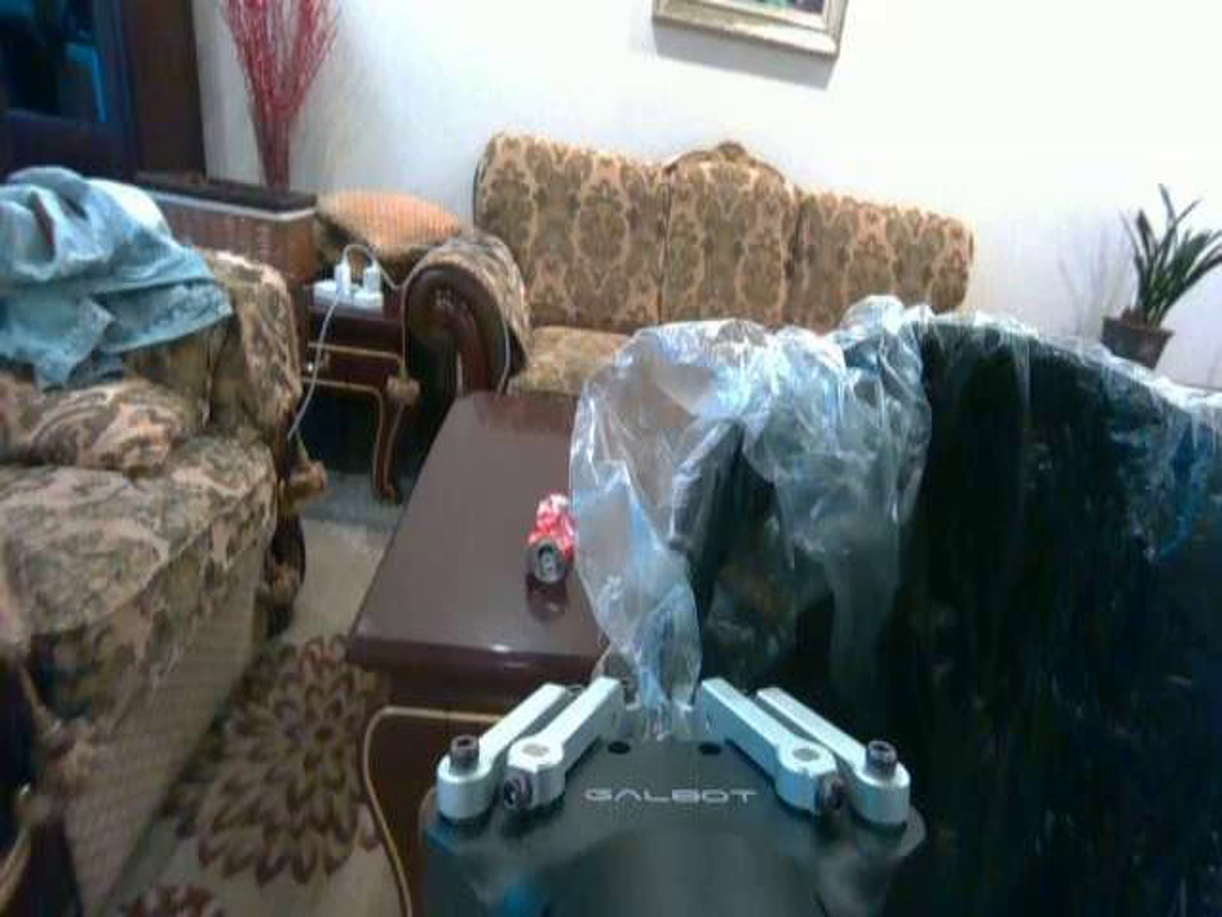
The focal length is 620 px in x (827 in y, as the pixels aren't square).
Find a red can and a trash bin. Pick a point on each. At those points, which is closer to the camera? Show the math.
Red can: pixel (554, 535), depth ≈ 92.9 cm
Trash bin: pixel (940, 526), depth ≈ 23.5 cm
Depths: 23.5 < 92.9
Closer: trash bin
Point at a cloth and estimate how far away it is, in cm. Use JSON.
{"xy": [96, 285], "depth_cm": 114.3}
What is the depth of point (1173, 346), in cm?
299.2
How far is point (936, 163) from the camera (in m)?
2.770
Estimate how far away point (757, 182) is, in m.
2.499
